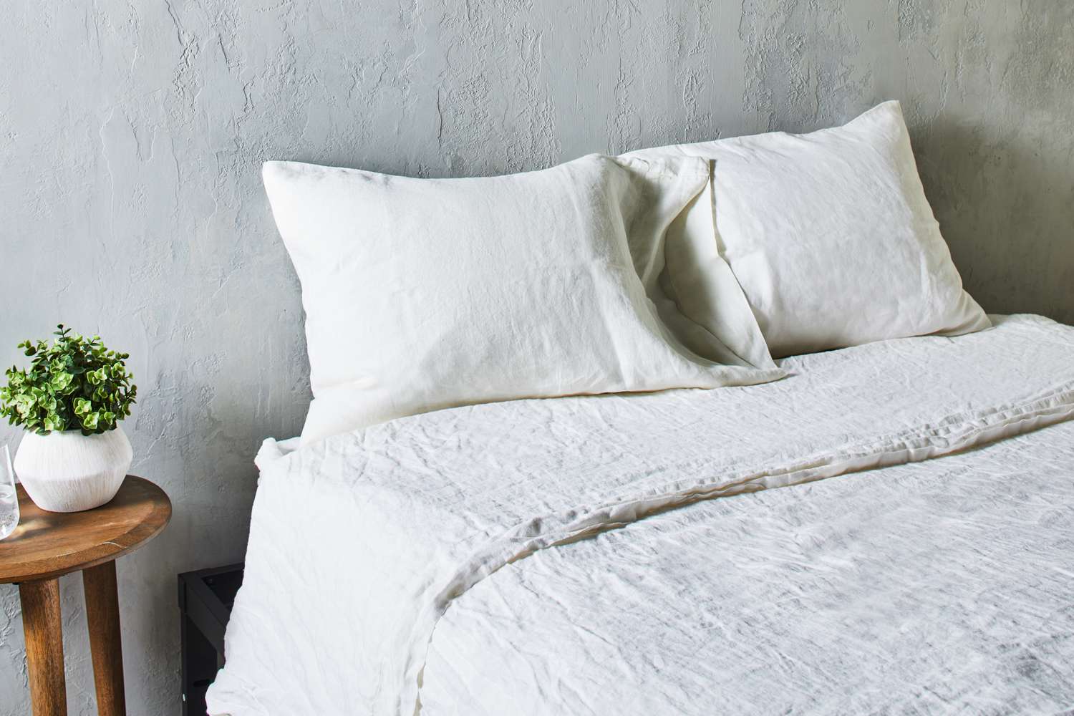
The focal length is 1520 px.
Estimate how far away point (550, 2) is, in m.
2.303
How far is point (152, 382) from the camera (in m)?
2.119
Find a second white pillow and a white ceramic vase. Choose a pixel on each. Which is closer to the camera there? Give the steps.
Second white pillow: at (820, 240), depth ≈ 228.0 cm
White ceramic vase: at (72, 468), depth ≈ 188.0 cm
Compare the depths: 188.0 < 228.0
Closer to the camera: white ceramic vase
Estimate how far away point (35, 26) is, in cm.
197.8
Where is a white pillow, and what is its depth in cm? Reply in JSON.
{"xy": [482, 288], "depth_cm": 200.6}
